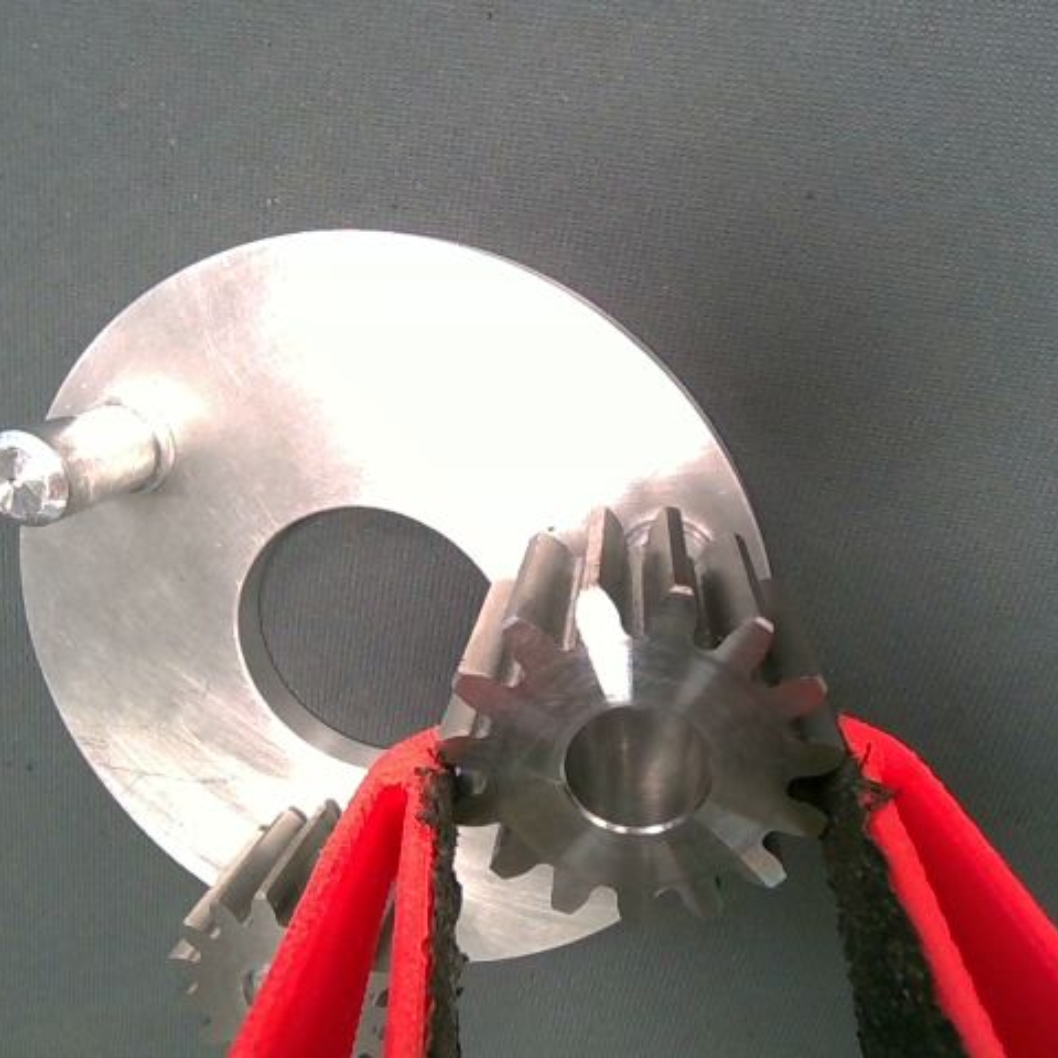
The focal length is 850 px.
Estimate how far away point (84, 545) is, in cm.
15.7
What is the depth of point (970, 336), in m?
0.126
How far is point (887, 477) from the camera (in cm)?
13.4
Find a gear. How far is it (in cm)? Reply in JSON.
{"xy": [624, 726], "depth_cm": 8.5}
